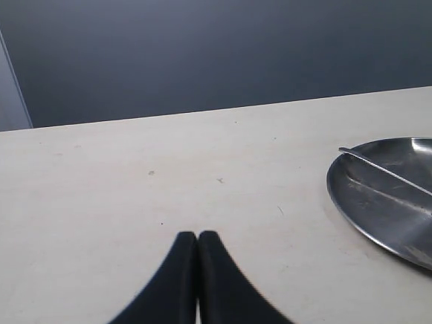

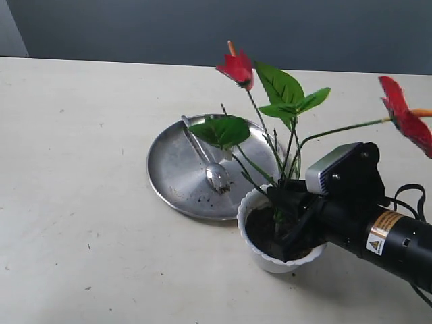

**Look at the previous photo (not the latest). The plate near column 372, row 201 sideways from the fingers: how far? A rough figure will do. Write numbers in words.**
right by eight inches

